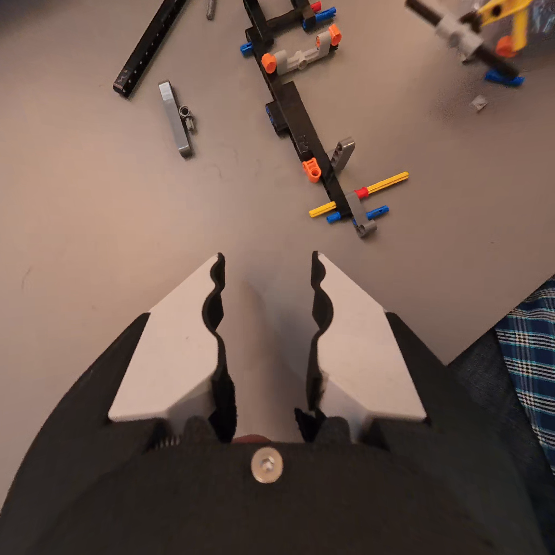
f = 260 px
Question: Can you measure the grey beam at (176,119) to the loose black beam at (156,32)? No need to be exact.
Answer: approx. 7 centimetres

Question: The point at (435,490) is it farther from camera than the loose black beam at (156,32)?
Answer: no

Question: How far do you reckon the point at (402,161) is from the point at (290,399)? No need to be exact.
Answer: approx. 18 centimetres

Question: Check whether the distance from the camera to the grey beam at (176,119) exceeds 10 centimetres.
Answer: yes

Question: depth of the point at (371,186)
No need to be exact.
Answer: approx. 18 centimetres

